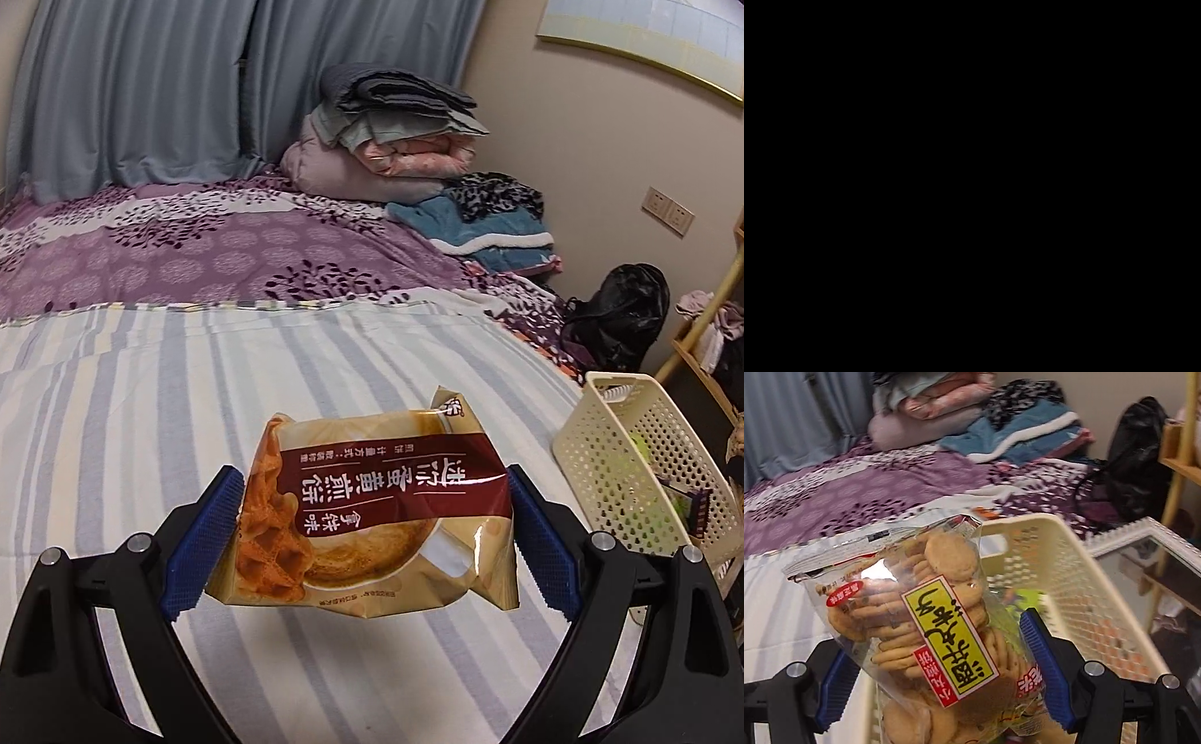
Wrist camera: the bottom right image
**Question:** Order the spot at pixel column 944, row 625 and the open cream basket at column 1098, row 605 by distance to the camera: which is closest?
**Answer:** spot at pixel column 944, row 625

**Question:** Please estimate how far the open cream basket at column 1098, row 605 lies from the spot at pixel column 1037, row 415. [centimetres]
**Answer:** 98.2

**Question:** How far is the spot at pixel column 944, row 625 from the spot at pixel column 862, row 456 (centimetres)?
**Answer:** 133.7

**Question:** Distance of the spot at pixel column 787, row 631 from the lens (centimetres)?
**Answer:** 32.7

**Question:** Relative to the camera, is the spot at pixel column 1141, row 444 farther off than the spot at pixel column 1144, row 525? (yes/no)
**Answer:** Yes

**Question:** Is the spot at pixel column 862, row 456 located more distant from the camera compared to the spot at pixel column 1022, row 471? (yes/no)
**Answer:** Yes

